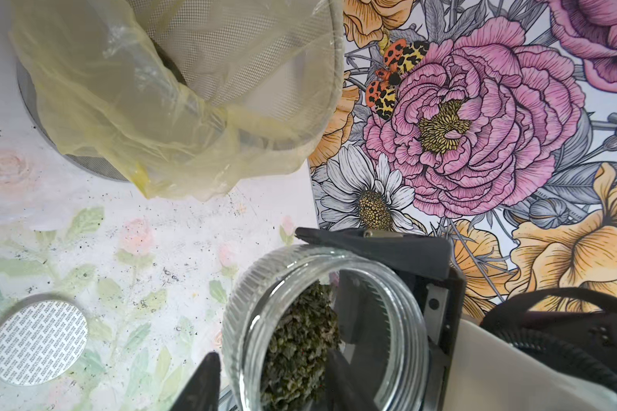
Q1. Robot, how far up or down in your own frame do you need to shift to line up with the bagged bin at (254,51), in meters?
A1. 0.116 up

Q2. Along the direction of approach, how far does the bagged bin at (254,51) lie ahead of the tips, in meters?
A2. 0.317

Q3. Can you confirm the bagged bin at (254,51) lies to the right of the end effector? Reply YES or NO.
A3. NO.

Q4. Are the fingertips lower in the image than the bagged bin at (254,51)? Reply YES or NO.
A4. YES.

